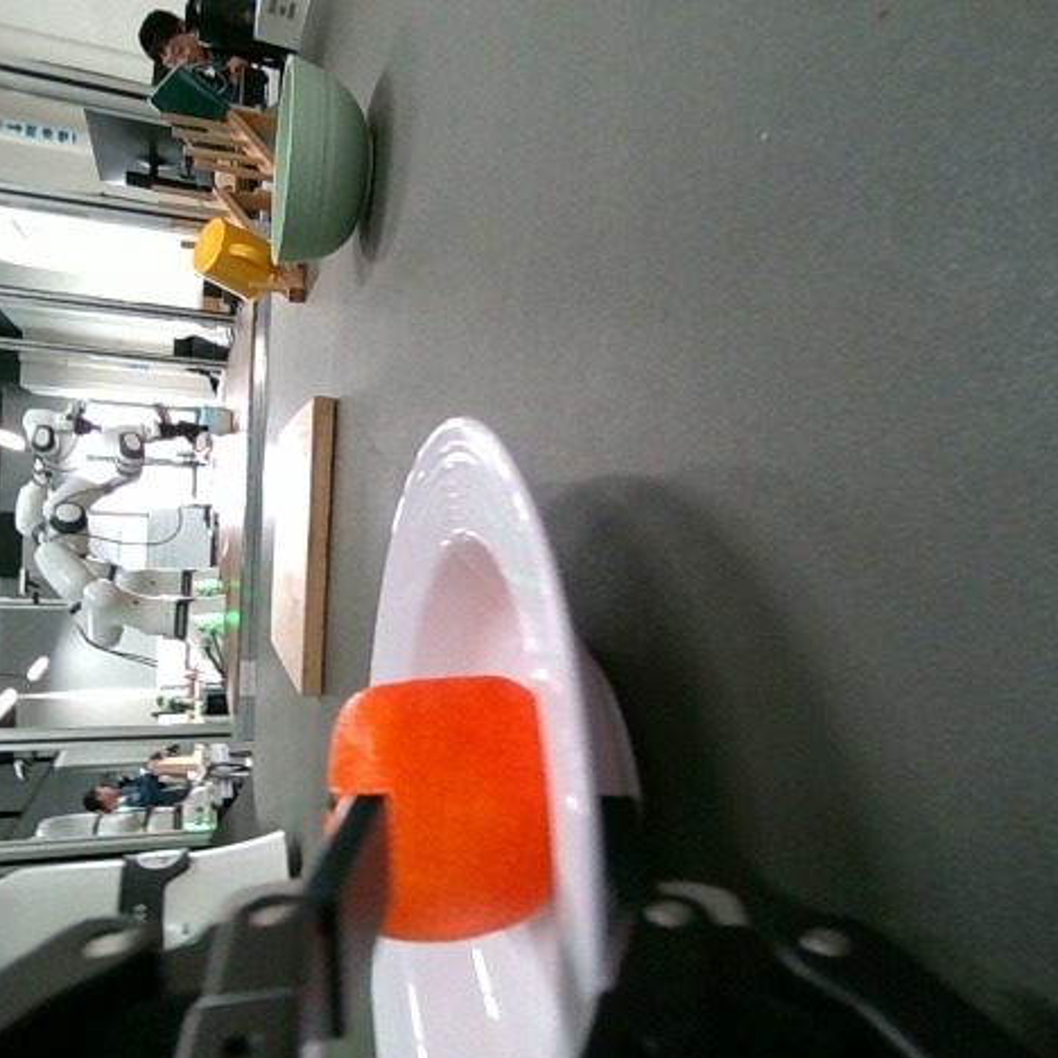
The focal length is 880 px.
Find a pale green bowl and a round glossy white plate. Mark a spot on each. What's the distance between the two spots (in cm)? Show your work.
Pale green bowl: pixel (322, 148), depth ≈ 55.3 cm
Round glossy white plate: pixel (491, 1007), depth ≈ 23.8 cm
Gap in the image plane ≈ 39.8 cm
Depth gap = 55.3 − 23.8 = 31.5 cm
Total distance = √(gap in the image plane² + depth gap²) = √(39.8² + 31.5²) = 50.8 cm
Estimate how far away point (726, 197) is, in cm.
18.0
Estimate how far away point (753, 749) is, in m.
0.16
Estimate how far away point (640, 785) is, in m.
0.20
